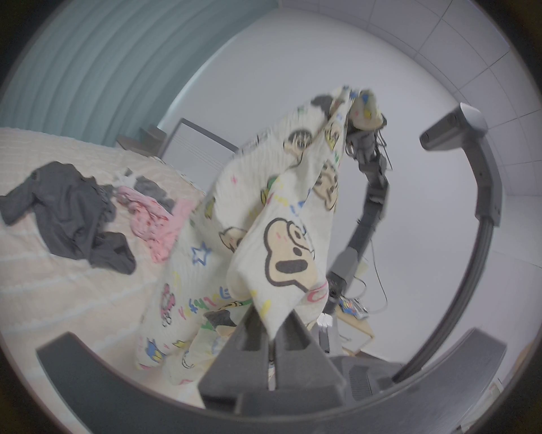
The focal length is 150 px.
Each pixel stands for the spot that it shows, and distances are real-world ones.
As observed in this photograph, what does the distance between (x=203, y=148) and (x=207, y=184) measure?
0.961 feet

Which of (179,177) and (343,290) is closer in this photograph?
(343,290)

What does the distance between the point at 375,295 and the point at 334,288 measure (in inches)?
34.62

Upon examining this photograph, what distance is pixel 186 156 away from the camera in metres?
1.03

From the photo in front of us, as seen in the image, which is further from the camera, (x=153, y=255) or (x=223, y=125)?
(x=223, y=125)

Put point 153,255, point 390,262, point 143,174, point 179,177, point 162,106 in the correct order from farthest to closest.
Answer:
point 162,106, point 390,262, point 179,177, point 143,174, point 153,255

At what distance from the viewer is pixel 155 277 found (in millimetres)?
303

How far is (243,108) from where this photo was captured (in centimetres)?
94.3

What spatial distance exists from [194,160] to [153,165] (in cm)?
38.1

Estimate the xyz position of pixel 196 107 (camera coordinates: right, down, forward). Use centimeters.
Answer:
(-66.1, -97.1, 102.3)

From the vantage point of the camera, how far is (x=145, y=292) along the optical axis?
251 mm

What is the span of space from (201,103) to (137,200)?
1.14m

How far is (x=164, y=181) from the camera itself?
0.63 meters

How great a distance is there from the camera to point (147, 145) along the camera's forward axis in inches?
41.24

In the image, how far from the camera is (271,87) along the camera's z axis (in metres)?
0.90

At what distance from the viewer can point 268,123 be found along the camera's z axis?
3.055 ft

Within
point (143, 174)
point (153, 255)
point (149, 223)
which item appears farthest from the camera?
point (143, 174)

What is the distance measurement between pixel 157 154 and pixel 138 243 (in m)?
1.22

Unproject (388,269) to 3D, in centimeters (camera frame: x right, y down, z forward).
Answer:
(88.2, 39.0, 87.6)

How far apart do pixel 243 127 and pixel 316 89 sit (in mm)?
616

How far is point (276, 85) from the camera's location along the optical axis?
0.89 meters

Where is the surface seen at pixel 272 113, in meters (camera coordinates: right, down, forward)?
(0.017, -0.736, 0.902)

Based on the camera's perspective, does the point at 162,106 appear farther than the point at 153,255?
Yes
